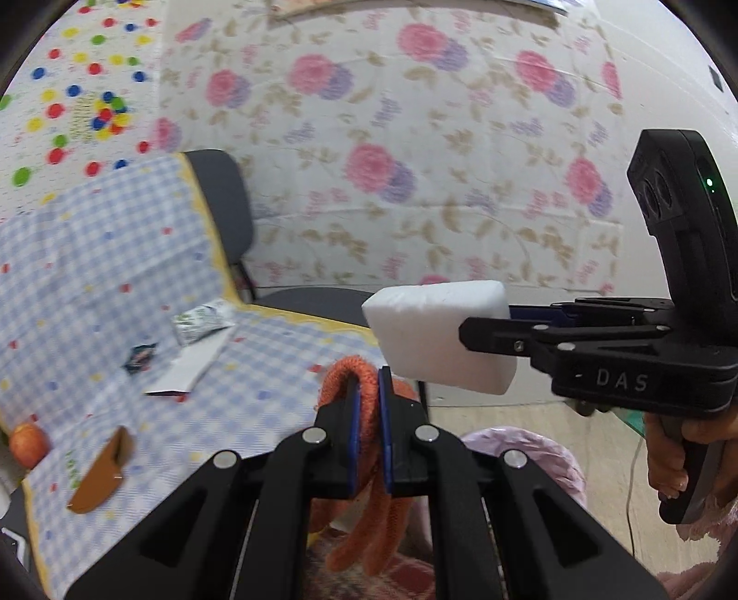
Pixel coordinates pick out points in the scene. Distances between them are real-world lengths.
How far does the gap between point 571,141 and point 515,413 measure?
77.6 centimetres

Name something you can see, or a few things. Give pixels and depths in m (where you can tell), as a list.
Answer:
- orange glove (369,462): 0.096 m
- pink bag (531,455)

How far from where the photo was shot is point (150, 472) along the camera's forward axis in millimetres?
175

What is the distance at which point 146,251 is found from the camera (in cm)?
37.7

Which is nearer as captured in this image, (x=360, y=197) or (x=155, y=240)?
(x=155, y=240)

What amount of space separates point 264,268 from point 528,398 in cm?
87.6

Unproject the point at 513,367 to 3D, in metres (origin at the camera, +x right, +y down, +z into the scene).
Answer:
(0.093, 0.036, 0.162)

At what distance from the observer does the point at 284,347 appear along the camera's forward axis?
379 mm

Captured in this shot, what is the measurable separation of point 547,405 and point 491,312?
2.836ft

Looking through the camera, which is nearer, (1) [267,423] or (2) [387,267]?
(1) [267,423]

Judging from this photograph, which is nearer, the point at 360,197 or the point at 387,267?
the point at 360,197

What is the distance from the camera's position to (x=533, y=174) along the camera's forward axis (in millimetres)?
489

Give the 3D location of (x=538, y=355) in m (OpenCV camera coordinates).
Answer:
(0.070, 0.018, 0.101)

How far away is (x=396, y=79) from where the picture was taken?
446 millimetres

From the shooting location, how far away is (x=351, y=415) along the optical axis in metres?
0.088

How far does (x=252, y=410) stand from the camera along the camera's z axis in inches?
10.63

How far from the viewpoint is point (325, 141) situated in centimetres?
54.0

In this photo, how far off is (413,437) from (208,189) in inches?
23.17
